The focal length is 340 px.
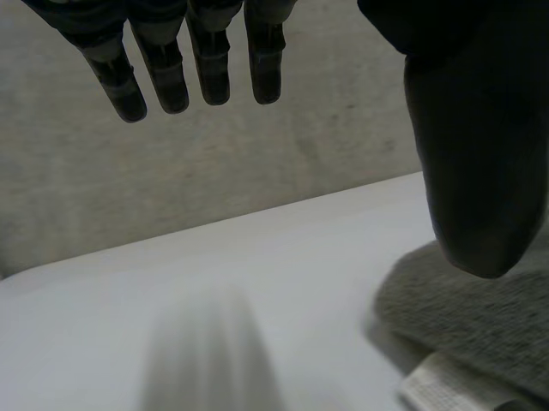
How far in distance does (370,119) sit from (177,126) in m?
0.386

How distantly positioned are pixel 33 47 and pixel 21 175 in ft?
0.689

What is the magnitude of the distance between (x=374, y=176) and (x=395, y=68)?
22.6cm

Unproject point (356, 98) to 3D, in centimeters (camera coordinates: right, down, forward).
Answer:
(16.4, -22.5, 68.2)

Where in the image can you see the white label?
(446, 390)

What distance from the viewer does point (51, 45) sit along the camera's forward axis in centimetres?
54.0

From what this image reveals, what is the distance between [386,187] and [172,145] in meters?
0.423

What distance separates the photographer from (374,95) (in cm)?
68.9

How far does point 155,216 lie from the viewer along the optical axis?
0.638 meters

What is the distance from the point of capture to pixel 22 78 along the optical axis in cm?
54.1

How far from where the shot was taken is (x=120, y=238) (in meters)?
0.631

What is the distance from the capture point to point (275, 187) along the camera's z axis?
68.2 cm

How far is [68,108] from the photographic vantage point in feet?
1.853

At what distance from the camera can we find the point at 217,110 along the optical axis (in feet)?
2.041

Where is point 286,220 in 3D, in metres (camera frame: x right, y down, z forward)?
(0.020, 0.021, 0.592)
